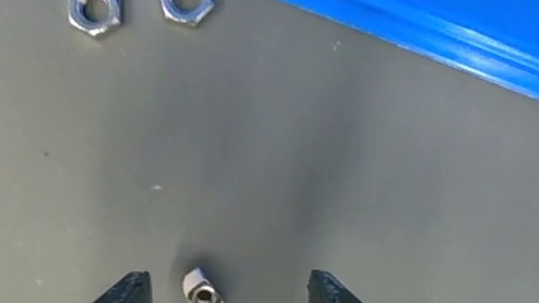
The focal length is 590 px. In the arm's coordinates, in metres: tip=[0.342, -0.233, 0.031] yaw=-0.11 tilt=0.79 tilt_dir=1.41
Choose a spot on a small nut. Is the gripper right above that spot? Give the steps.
Small nut: at (201, 293)
Going straight down, the gripper lands at: (225, 274)
Offset right in the image ~ -0.007 m
Offset up in the image ~ -0.005 m
Image right, in the arm's axes = (cos(yaw), sin(yaw)) = (cos(-0.11), sin(-0.11)) = (0.994, -0.110)
Image up, in the arm's axes = (-sin(yaw), cos(yaw)) = (0.110, 0.994)
Move = offset right * image right + offset up * image up = -0.007 * (0.994, -0.110) + (-0.005) * (0.110, 0.994) = (-0.008, -0.004) m
Target = tip + move = (0.342, -0.233) + (-0.008, -0.004) = (0.334, -0.237) m
Length of the move = sqrt((-0.008)**2 + (-0.004)**2) = 0.009 m
Lined up (within 0.02 m)? 0.009 < 0.02, so yes
